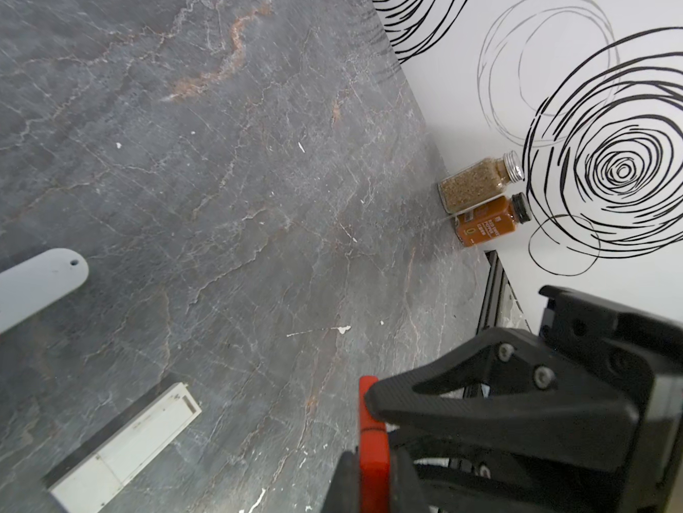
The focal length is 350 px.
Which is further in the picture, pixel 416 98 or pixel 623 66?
pixel 416 98

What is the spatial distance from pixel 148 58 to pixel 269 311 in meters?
0.160

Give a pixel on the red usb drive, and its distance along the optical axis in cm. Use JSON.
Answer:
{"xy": [372, 492], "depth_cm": 8.3}

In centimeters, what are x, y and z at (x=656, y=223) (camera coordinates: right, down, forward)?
(52.5, -5.2, 53.0)

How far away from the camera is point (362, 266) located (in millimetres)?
324

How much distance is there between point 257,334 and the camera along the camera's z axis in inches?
8.69

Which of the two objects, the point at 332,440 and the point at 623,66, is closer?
the point at 332,440

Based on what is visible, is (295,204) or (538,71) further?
(538,71)

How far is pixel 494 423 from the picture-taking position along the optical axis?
0.326ft

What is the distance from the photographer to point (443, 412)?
0.102 m

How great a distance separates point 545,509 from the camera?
100mm

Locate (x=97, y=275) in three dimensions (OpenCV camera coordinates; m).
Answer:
(-0.111, 0.009, 0.170)

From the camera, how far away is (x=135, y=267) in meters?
0.182

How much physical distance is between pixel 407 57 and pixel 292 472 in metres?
0.605

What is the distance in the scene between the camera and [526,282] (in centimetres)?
67.9

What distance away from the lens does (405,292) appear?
370 mm

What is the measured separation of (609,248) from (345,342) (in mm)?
572

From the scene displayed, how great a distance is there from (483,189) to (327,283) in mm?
320
